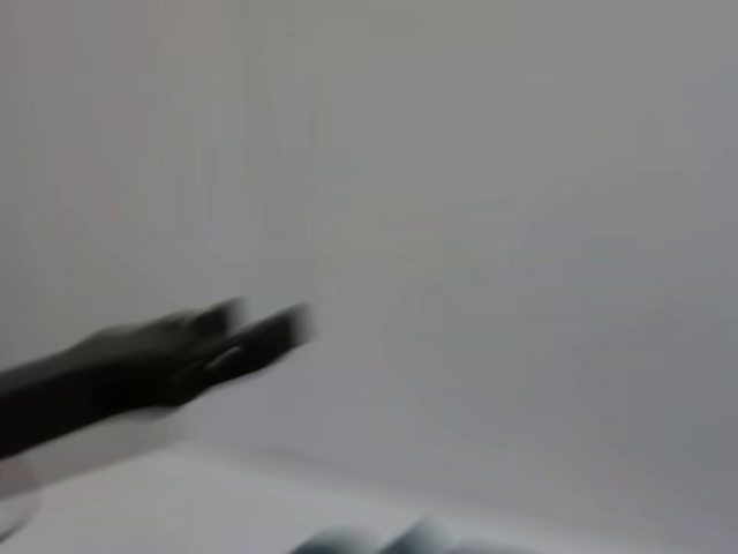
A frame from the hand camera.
[request] What's the camera's distance to pixel (663,451)?
[reply] 41.7 cm
[request] How far away from the viewer does pixel (657,57) sit?
[reply] 40.9 cm
[request] From where this photo was taken, how far away is pixel (284,404)?
[reply] 61.6 cm
[request] Work out how far pixel (551,22) is from the camera's viewpoint.
[reply] 44.7 cm
[request] Which is the more faraway one, pixel (690,165) or pixel (434,297)?
[reply] Pixel (434,297)
[request] Range to pixel (412,229)?
[reply] 52.3 cm
[request] What is the direct line distance between pixel (657,57) and pixel (663,451)?
[reply] 23.1 cm
[request] Straight-line distance, pixel (551,22) to pixel (434,297)?
[reply] 20.0 cm
